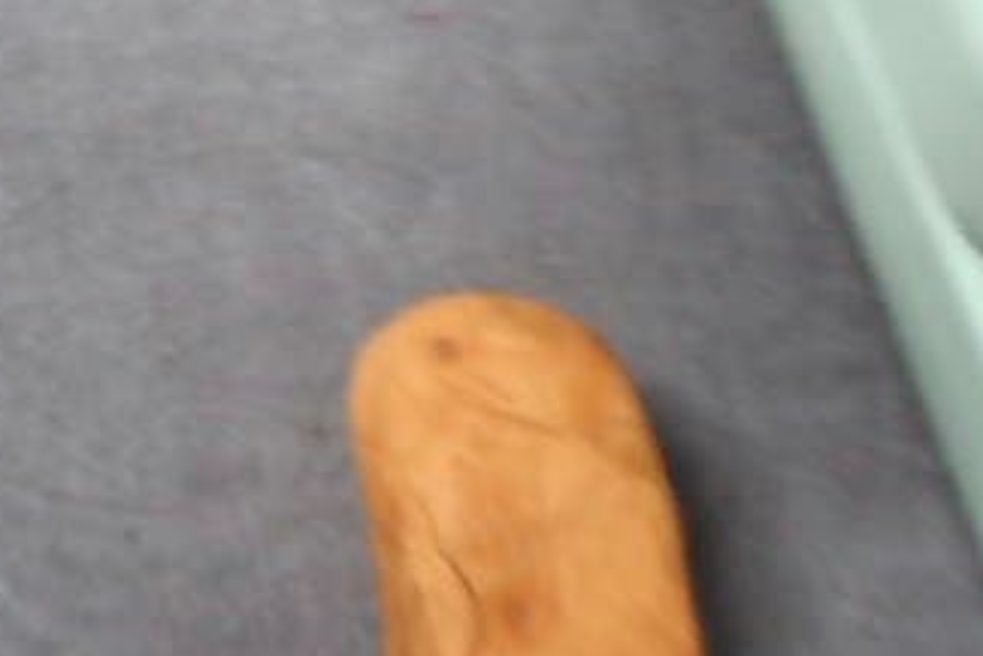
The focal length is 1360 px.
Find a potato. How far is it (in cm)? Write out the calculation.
Position in the image: (536, 603)
Opposite edges: (383, 596), (682, 552)
Size in the image = sqrt((682 - 383)**2 + (596 - 552)**2) = 302 px
Actual size ~ 4.6 cm
Distance from the camera = focal length * actual size / size in the image = 1360 * 4.6 / 302 = 20.7 cm
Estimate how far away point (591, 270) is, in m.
0.27
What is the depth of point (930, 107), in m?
0.21
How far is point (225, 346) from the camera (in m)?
0.26
